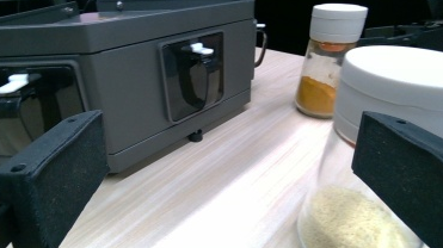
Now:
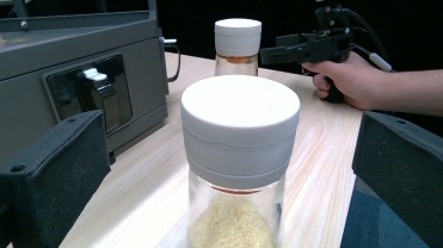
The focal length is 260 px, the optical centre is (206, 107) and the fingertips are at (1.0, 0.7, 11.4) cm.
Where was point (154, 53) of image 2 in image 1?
[248, 35]
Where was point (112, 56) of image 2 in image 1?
[215, 33]
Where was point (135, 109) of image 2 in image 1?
[226, 89]
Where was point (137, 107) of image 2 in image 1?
[228, 88]
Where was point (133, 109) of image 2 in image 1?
[224, 88]
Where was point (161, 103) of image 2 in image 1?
[247, 87]
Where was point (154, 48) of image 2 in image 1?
[248, 30]
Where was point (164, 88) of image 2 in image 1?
[251, 72]
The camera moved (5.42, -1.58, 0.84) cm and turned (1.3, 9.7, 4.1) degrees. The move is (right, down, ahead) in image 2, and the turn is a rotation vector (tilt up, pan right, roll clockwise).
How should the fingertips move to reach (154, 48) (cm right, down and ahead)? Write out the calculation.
Same point in image 1: (248, 30)
Lens distortion: small
Without the rotation = (248, 30) rotated by (-1.3, -9.7, -4.1) degrees = (198, 36)
Shift in x = 198 - 154 = 44 px
Pixels from centre = 198 - 206 = -8 px
Depth = (focal length * move right - pixels from centre * move ahead) / shift = (260 * 5.42 - (-8) * 0.84) / 44 = (1409.2 - (-6.72)) / 44 = 1415.92 / 44 = 32.2 cm
Right of the camera = (x - centre x) * depth / focal length = (154 - 206) * 32.2 / 260 = -6.4 cm
Down from the camera = (y - centre y) * depth / focal length = (48 - 107) * 32.2 / 260 = -7.3 cm
From the fingertips = (right, down, depth) - fingertips = (-6.4, -7.3, 32.2) - (1.0, 0.7, 11.4) = (-7.4, -8.0, 20.8) cm
Between the fingers? no
